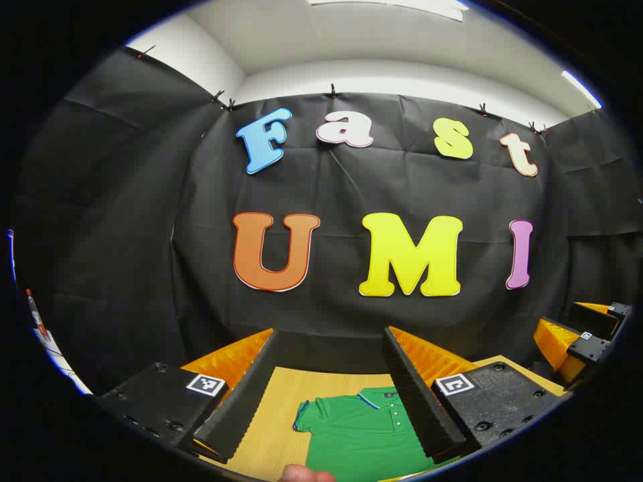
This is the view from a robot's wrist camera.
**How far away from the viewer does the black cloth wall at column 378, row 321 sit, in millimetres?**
about 616 millimetres

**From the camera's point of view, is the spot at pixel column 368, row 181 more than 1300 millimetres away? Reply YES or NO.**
NO

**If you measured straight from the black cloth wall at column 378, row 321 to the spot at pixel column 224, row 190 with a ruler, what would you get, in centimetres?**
about 76.6 centimetres

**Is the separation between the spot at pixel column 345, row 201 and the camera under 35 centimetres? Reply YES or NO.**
NO

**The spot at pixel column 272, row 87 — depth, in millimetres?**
about 871 millimetres

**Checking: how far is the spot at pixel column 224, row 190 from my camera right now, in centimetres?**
about 74.8 centimetres

